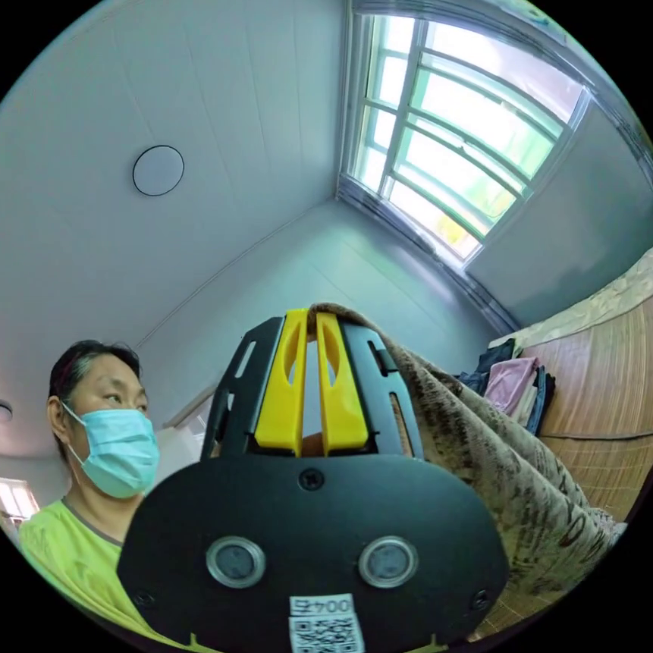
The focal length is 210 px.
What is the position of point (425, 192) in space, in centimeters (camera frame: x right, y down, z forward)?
(123.1, -162.9, 214.6)

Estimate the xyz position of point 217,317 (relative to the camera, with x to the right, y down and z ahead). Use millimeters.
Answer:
(-1380, -110, 2469)

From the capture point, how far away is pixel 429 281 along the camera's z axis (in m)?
2.72

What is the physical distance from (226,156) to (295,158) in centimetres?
89.3

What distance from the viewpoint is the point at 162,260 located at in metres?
1.76

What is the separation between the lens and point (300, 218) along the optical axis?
292.5cm

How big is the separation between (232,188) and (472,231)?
8.966 feet

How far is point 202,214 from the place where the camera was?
5.743 feet

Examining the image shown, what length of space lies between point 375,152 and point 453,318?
97.28 inches

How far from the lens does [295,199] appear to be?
8.472 feet

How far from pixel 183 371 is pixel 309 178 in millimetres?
2996

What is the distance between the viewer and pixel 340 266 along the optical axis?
8.860 feet

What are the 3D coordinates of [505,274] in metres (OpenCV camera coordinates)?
(2.122, -0.595, 1.952)

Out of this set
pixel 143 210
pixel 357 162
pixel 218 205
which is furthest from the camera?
pixel 357 162

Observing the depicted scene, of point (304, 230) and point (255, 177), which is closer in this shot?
point (255, 177)

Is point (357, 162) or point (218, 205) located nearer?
point (218, 205)

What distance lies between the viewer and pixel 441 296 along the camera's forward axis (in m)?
2.68

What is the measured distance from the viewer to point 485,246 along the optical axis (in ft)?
6.47

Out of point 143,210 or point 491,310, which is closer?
point 143,210

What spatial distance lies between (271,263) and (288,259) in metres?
0.23

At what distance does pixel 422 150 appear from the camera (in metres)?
1.75

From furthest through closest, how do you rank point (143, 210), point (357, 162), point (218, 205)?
1. point (357, 162)
2. point (218, 205)
3. point (143, 210)

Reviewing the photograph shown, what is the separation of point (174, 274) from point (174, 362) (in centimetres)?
111.0
